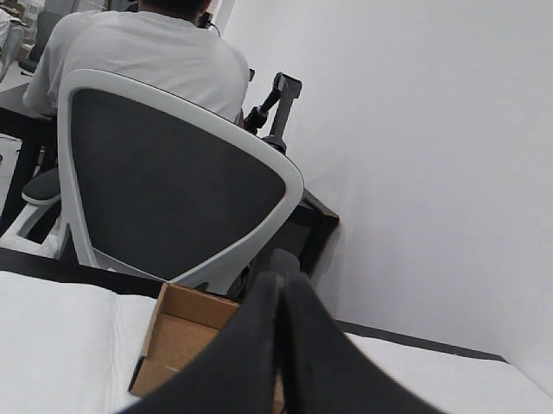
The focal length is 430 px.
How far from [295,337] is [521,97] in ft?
3.763

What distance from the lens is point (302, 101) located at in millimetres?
2227

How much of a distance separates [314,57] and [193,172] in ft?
5.402

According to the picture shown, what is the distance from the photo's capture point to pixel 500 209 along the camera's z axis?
100.6 cm

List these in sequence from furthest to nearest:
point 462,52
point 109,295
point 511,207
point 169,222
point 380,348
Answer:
1. point 462,52
2. point 511,207
3. point 169,222
4. point 380,348
5. point 109,295

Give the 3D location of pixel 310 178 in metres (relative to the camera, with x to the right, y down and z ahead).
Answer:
(0.151, -0.047, 1.922)

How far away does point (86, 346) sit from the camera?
17.24 inches

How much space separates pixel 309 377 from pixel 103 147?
791 mm

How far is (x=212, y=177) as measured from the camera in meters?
0.765

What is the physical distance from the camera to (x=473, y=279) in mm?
1027

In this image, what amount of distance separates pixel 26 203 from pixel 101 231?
292 mm

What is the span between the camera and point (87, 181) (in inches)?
32.41

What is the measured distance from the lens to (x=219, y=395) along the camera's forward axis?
6.2 cm

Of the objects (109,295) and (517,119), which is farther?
(517,119)

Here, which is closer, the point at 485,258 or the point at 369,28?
the point at 485,258

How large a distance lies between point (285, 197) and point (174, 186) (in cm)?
20.4

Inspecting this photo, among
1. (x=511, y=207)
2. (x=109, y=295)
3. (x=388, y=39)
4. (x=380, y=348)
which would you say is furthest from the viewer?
(x=388, y=39)

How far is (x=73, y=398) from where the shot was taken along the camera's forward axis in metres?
0.372

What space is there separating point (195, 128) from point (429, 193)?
775 mm

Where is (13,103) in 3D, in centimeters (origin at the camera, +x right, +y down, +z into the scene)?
(-71.1, -23.1, 116.2)

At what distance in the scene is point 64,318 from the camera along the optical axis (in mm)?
465

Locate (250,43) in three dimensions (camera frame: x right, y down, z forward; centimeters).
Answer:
(-21.2, -114.0, 335.8)
